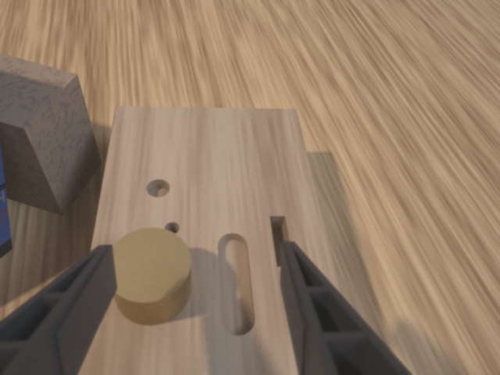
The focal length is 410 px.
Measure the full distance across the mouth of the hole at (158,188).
about 10 mm

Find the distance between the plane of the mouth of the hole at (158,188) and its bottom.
about 6 mm

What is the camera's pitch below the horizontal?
about 51°

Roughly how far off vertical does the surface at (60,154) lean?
about 0°

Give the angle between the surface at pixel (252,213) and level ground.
about 0°

